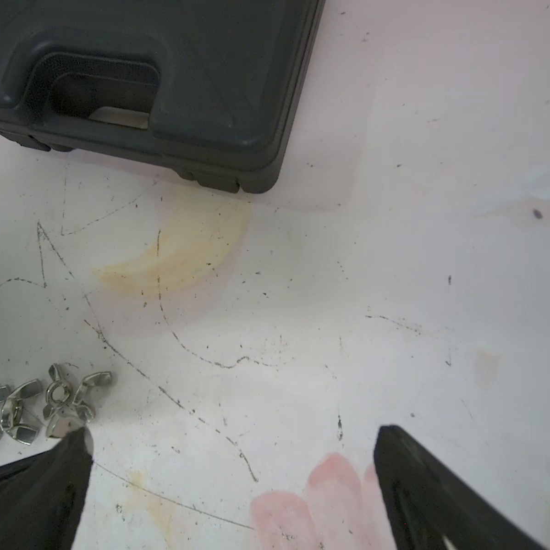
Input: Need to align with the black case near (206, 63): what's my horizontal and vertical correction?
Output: left 15 mm, up 106 mm
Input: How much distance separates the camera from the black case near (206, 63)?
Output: 163 mm
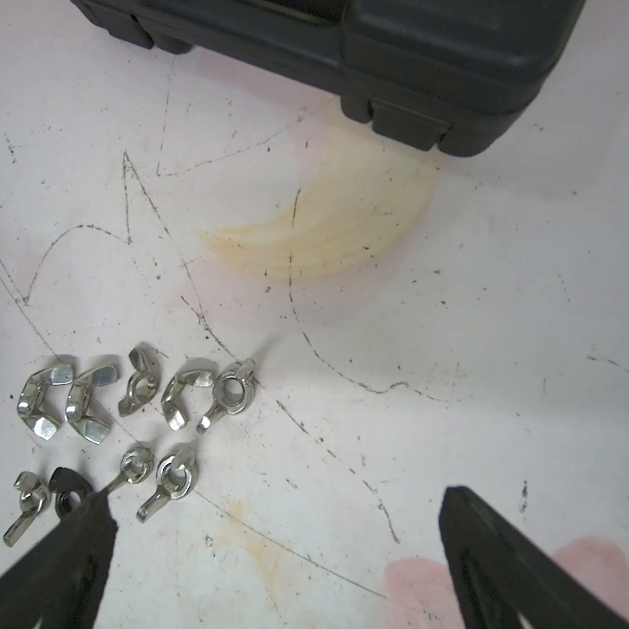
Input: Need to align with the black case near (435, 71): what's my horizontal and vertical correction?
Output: right 54 mm, up 101 mm
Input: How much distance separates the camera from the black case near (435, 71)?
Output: 120 mm
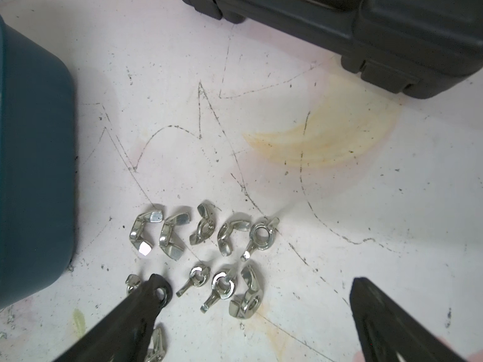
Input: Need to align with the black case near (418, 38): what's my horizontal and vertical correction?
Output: right 84 mm, up 97 mm
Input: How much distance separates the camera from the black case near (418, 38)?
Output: 107 mm
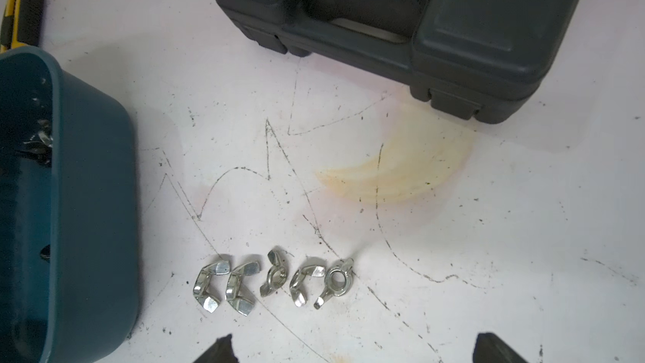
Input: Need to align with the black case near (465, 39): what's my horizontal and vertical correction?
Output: right 56 mm, up 99 mm
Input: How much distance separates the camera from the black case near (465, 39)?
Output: 131 mm
